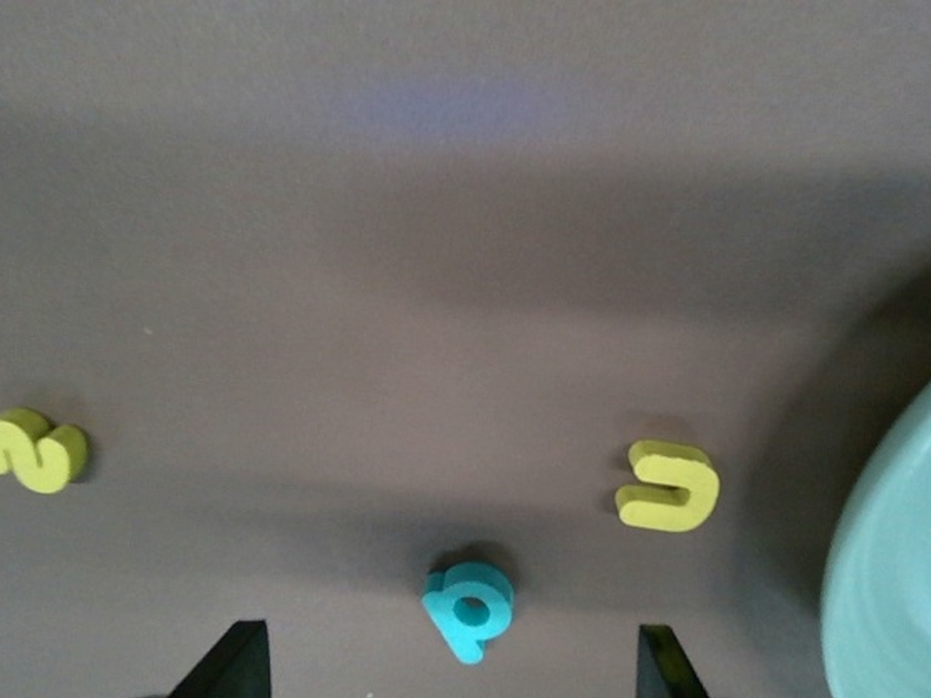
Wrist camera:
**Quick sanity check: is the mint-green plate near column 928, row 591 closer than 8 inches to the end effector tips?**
yes

